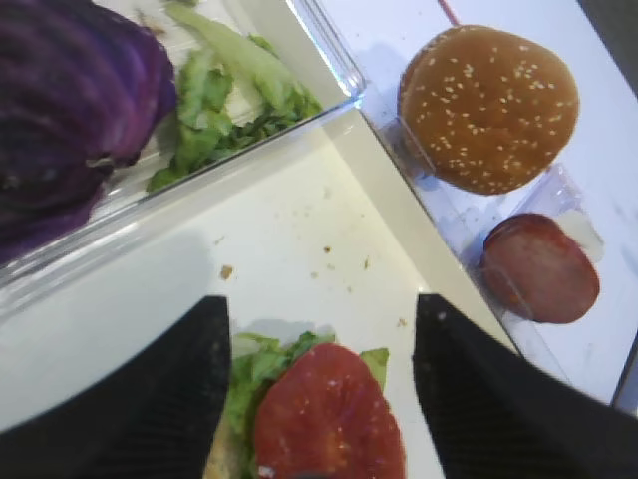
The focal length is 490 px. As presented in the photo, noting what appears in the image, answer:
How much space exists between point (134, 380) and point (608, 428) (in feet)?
0.224

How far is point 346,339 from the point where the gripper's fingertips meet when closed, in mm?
136

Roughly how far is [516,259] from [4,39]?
262mm

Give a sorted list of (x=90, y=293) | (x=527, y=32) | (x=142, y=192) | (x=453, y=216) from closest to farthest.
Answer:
(x=90, y=293) < (x=142, y=192) < (x=453, y=216) < (x=527, y=32)

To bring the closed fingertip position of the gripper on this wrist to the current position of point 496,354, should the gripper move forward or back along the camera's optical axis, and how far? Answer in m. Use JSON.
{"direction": "back", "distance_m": 0.034}

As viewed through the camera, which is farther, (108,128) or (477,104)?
(477,104)

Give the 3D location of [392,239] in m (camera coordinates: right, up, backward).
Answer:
(0.043, -0.014, -0.291)

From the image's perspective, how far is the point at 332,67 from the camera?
0.250 meters

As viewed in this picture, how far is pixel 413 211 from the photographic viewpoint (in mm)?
280

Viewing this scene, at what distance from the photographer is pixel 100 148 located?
180mm

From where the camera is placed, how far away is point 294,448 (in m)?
0.177

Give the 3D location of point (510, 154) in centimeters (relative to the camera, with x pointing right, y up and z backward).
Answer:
(10.0, 3.2, -25.7)

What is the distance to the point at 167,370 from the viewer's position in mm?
82

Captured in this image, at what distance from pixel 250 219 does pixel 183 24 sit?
0.343ft

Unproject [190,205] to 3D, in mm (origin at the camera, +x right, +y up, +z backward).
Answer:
(-60, 5, -227)

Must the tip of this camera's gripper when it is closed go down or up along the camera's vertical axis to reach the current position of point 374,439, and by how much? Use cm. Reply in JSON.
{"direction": "down", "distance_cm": 6.3}

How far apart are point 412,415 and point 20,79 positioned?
0.234 m

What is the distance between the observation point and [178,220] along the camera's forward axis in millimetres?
222

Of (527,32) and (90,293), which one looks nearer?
(90,293)

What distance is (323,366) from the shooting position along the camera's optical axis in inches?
7.58

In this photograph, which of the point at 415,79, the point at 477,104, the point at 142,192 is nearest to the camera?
the point at 142,192

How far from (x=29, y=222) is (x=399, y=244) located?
0.191 meters

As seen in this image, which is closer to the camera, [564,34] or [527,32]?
[527,32]

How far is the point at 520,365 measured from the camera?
8.3 centimetres

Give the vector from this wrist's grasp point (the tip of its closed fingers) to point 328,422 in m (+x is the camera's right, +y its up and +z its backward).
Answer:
(0.002, -0.051, -0.066)

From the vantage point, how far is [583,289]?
0.262m

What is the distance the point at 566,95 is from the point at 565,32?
0.342 metres
